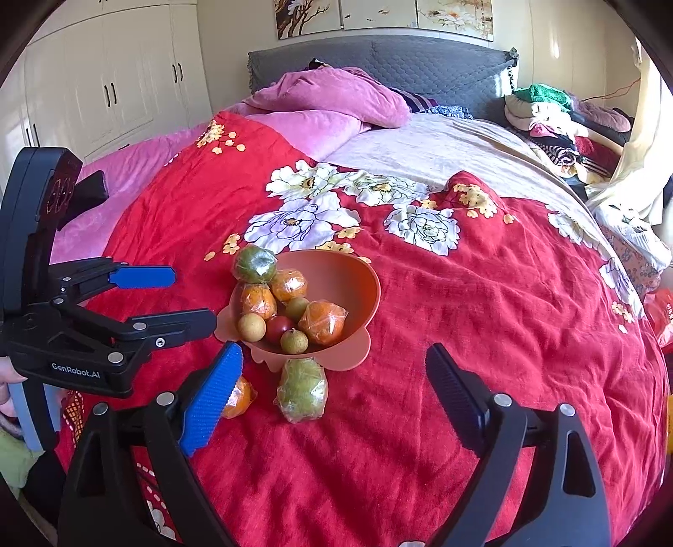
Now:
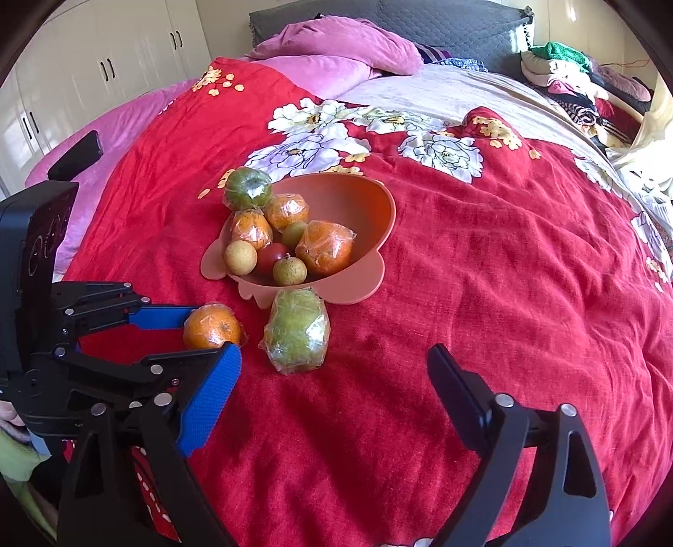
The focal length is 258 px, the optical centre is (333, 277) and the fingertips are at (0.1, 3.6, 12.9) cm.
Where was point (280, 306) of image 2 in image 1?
[290, 373]
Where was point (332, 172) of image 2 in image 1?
[327, 249]
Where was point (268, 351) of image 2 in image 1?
[281, 407]
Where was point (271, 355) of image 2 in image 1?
[284, 409]
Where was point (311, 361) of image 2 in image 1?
[314, 413]
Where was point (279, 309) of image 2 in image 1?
[290, 375]
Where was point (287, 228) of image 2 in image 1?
[289, 302]
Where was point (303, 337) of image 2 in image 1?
[308, 397]
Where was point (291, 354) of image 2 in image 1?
[300, 409]
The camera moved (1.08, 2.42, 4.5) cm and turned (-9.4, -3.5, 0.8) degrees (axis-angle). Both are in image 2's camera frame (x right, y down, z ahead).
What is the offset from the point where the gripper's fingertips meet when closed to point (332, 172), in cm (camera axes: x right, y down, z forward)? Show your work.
Match in image 1: (327, 249)
Lens distortion: too large to triangulate
Estimated depth ≈ 23.5 cm
Right of the camera ≈ 0.0 cm
Down from the camera ≈ -10.1 cm
Offset = (right, down, depth) − fingertips = (0.0, -10.1, 23.5) − (0.1, 3.6, 12.9) = (-0.1, -13.7, 10.6) cm
Between the fingers? no
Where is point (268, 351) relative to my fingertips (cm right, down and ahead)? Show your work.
Match in image 1: (281, 407)
Lens distortion: too large to triangulate
Estimated depth ≈ 13.6 cm
Right of the camera ≈ -3.6 cm
Down from the camera ≈ 4.1 cm
Offset = (right, down, depth) − fingertips = (-3.6, 4.1, 13.6) − (0.1, 3.6, 12.9) = (-3.7, 0.5, 0.7) cm
Between the fingers? maybe
